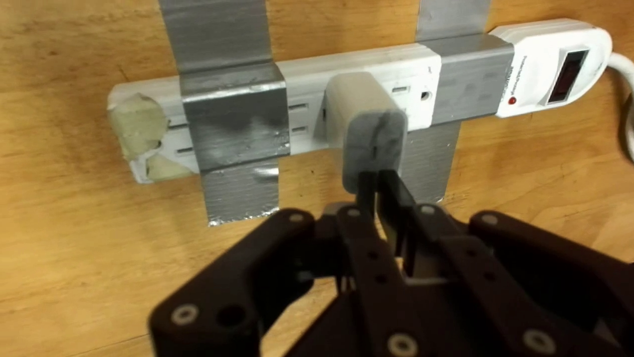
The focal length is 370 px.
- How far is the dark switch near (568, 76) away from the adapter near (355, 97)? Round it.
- Somewhere around 15 centimeters.
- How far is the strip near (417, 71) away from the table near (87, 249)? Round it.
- Somewhere around 21 centimeters.
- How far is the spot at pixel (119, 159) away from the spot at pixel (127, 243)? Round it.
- Somewhere around 6 centimeters.
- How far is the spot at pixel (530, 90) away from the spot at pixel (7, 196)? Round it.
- Somewhere around 29 centimeters.
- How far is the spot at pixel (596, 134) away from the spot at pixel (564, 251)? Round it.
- Somewhere around 28 centimeters.
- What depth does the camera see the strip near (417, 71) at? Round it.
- Roughly 19 centimeters.
